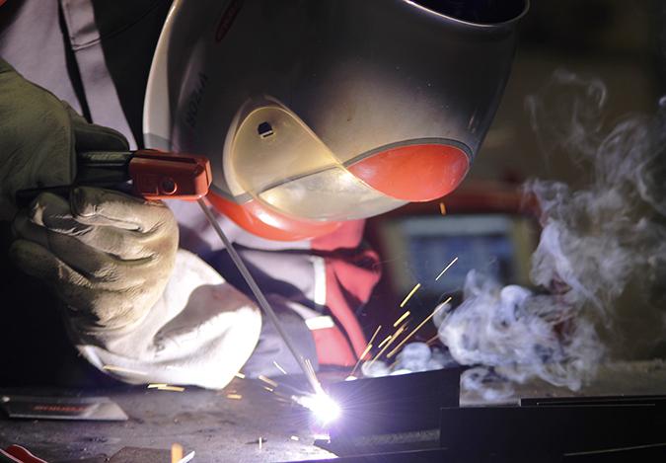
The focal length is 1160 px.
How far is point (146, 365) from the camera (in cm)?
132.4
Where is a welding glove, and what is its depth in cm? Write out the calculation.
Pixel: (183, 333)
Edges: (98, 366), (256, 305)
Size in pixels = sqrt((256 - 98)^2 + (366 - 305)^2) = 169 px
Physical size ≈ 19.5 cm
Depth = focal length * physical size / size in pixels = 1160 * 19.5 / 169 = 133.8 cm
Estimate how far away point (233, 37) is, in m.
1.22
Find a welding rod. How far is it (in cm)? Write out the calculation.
Pixel: (260, 297)
Edges: (199, 198), (318, 392)
Size in pixels = sqrt((318 - 199)^2 + (392 - 198)^2) = 228 px
Physical size ≈ 25.0 cm
Depth = focal length * physical size / size in pixels = 1160 * 25.0 / 228 = 127.2 cm
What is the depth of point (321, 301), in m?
1.46
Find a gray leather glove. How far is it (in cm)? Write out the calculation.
Pixel: (99, 255)
Edges: (14, 221), (168, 278)
Size in pixels = sqrt((168 - 14)^2 + (278 - 221)^2) = 164 px
Physical size ≈ 17.2 cm
Depth = focal length * physical size / size in pixels = 1160 * 17.2 / 164 = 121.7 cm
